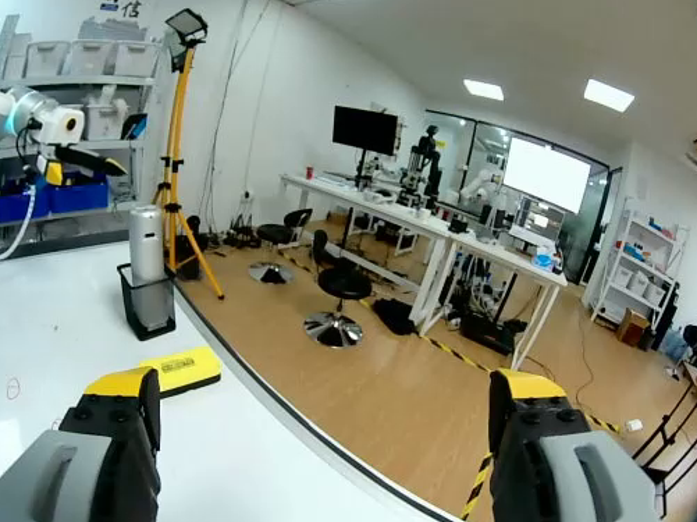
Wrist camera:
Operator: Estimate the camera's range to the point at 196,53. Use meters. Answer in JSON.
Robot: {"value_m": 1.81}
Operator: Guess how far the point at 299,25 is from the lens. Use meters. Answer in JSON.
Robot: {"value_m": 2.47}
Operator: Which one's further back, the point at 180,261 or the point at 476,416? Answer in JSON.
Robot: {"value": "point at 180,261"}
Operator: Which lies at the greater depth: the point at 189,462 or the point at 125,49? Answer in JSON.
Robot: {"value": "point at 125,49"}
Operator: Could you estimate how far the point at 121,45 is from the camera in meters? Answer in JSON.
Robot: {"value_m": 0.96}
